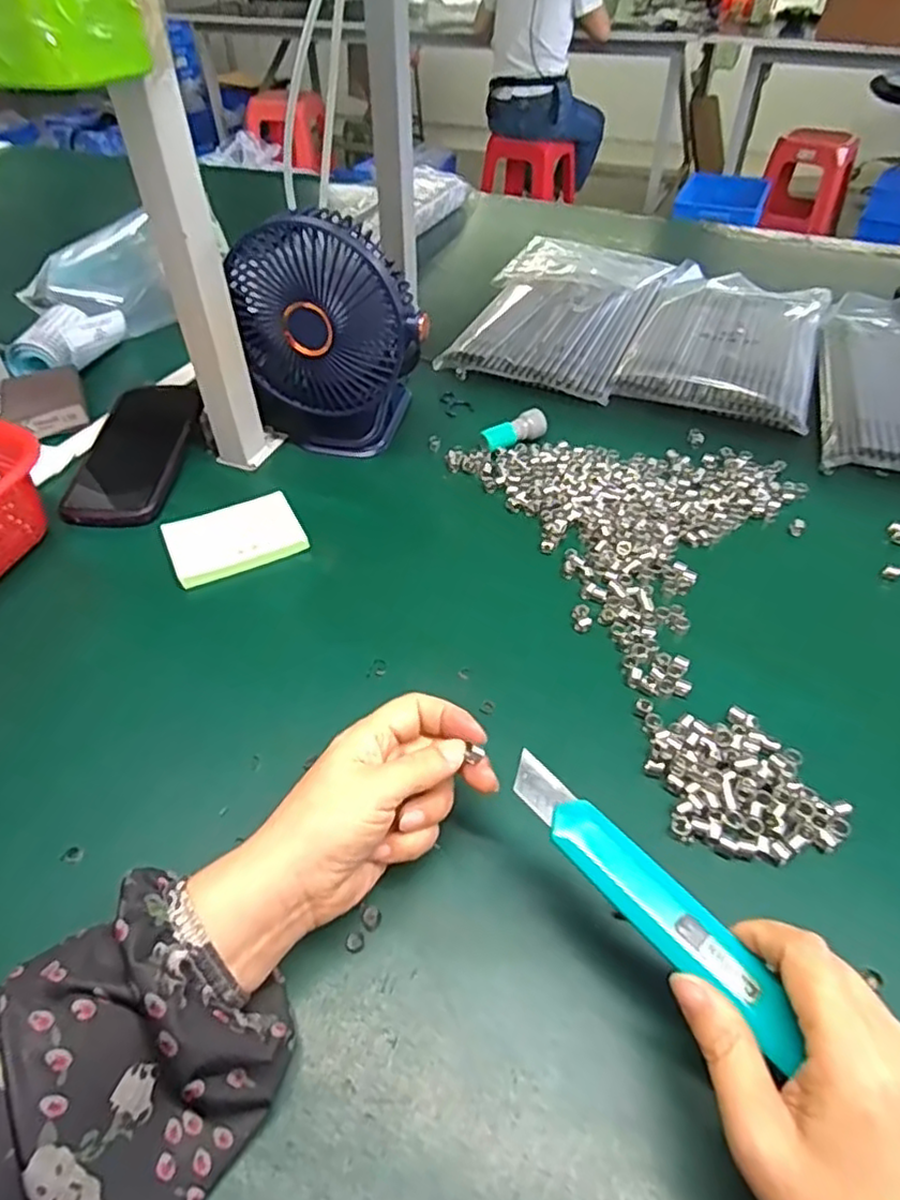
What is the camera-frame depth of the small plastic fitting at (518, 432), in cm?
60.4
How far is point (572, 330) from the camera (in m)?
0.757
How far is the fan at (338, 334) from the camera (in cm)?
55.3
